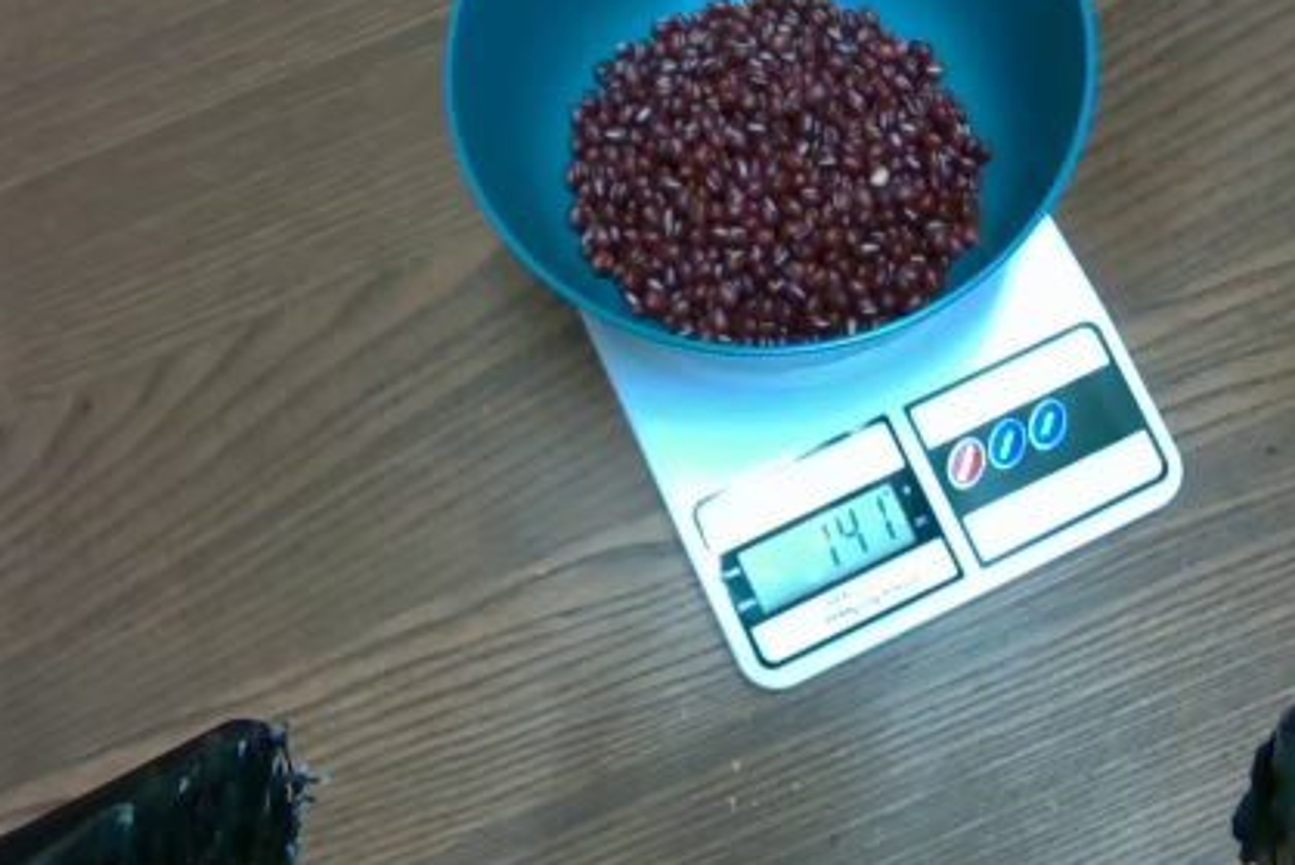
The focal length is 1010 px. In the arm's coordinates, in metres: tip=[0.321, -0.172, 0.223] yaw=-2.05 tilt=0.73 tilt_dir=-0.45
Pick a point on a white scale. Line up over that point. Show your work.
White scale: pixel (1033, 497)
Spot straight below the gripper: (797, 728)
Error right in the image ≈ 0.073 m
Error up in the image ≈ 0.070 m
Image right, in the arm's axes = (cos(yaw), sin(yaw)) = (cos(-2.05), sin(-2.05)) = (-0.461, -0.887)
Image up, in the arm's axes = (-sin(yaw), cos(yaw)) = (0.887, -0.461)
Move = error right × image right + error up × image up = 0.073 × (-0.461, -0.887) + 0.070 × (0.887, -0.461) = (0.028, -0.097) m
Target = tip + move = (0.321, -0.172) + (0.028, -0.097) = (0.349, -0.269) m
Length of the move = √(0.028² + (-0.097)²) = 0.101 m
Already lined up (within 0.02 m)? 0.101 ≥ 0.02, so no
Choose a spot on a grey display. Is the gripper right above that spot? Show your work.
Grey display: pixel (844, 537)
Spot straight below the gripper: (797, 728)
Error right in the image ≈ 0.014 m
Error up in the image ≈ 0.057 m
Image right, in the arm's axes = (cos(yaw), sin(yaw)) = (cos(-2.05), sin(-2.05)) = (-0.461, -0.887)
Image up, in the arm's axes = (-sin(yaw), cos(yaw)) = (0.887, -0.461)
Move = error right × image right + error up × image up = 0.014 × (-0.461, -0.887) + 0.057 × (0.887, -0.461) = (0.044, -0.039) m
Target = tip + move = (0.321, -0.172) + (0.044, -0.039) = (0.365, -0.211) m
Length of the move = √(0.044² + (-0.039)²) = 0.059 m
Lined up (within 0.02 m)? 0.059 ≥ 0.02, so no
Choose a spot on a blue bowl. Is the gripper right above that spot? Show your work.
Blue bowl: pixel (509, 51)
Spot straight below the gripper: (797, 728)
Error right in the image ≈ -0.082 m
Error up in the image ≈ 0.184 m
Image right, in the arm's axes = (cos(yaw), sin(yaw)) = (cos(-2.05), sin(-2.05)) = (-0.461, -0.887)
Image up, in the arm's axes = (-sin(yaw), cos(yaw)) = (0.887, -0.461)
Move = error right × image right + error up × image up = -0.082 × (-0.461, -0.887) + 0.184 × (0.887, -0.461) = (0.201, -0.012) m
Target = tip + move = (0.321, -0.172) + (0.201, -0.012) = (0.522, -0.184) m
Length of the move = √(0.201² + (-0.012)²) = 0.201 m
Lined up (within 0.02 m)? 0.201 ≥ 0.02, so no
